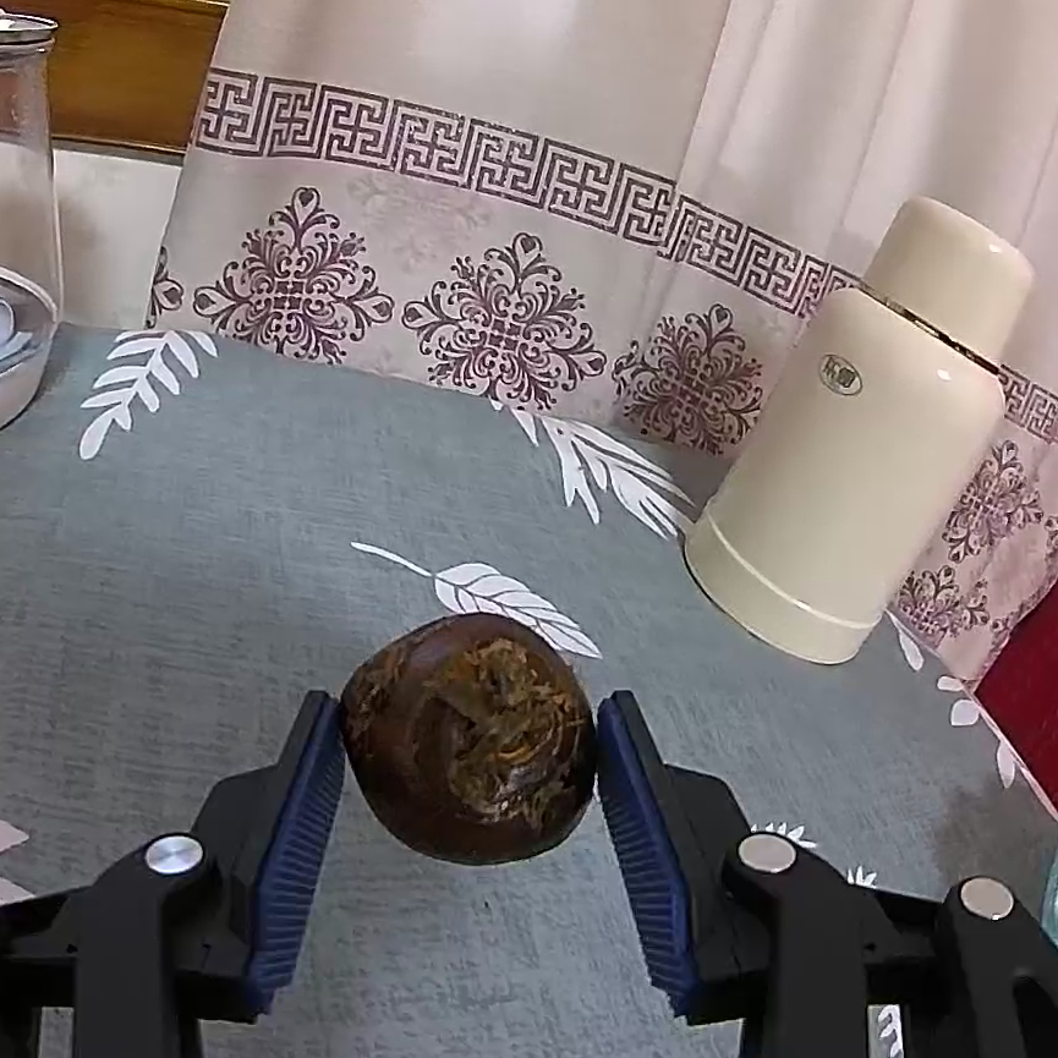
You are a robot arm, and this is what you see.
the dark brown fruit at 469,730 breadth: 38mm
